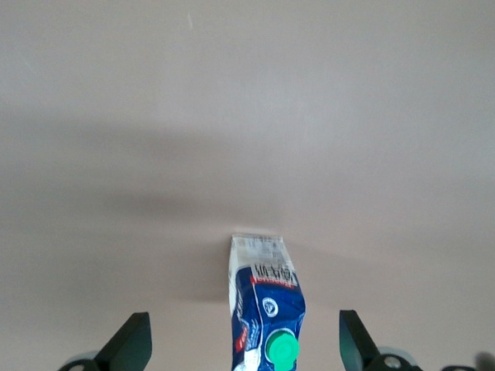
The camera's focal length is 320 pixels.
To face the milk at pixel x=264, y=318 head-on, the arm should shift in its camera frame down.
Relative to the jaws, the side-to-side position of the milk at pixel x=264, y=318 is 1.0 centimeters right.
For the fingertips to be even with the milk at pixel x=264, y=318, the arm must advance 13.1 centimeters.
